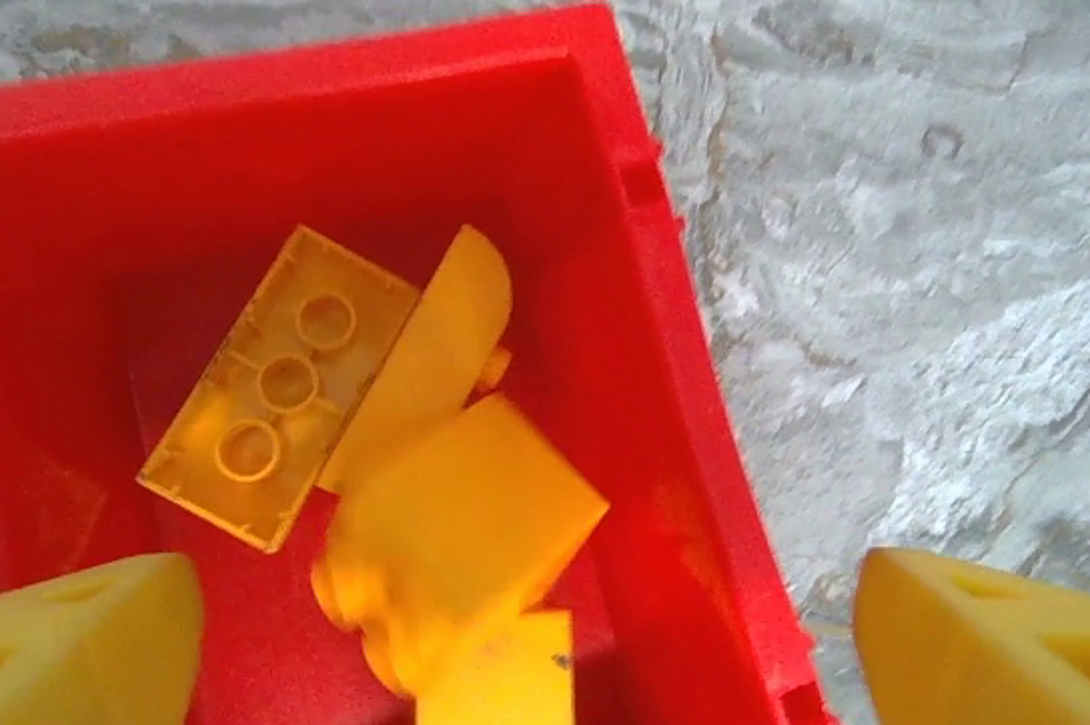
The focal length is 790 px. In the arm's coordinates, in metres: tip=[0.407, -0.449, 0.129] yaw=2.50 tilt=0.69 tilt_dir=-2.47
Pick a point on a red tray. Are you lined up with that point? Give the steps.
Red tray: pixel (73, 235)
Spot straight below the gripper: (459, 551)
Gap right in the picture ≈ -0.074 m
Gap up in the picture ≈ 0.058 m
Picture right, in the arm's axes = (cos(yaw), sin(yaw)) = (cos(2.50), sin(2.50)) = (-0.801, 0.598)
Picture up, in the arm's axes = (-sin(yaw), cos(yaw)) = (-0.598, -0.801)
Move = gap right × picture right + gap up × picture up = -0.074 × (-0.801, 0.598) + 0.058 × (-0.598, -0.801) = (0.025, -0.091) m
Goal = tip + move = (0.407, -0.449) + (0.025, -0.091) = (0.432, -0.540) m
Length of the move = √(0.025² + (-0.091)²) = 0.094 m
Lined up (within 0.02 m)? 0.094 ≥ 0.02, so no
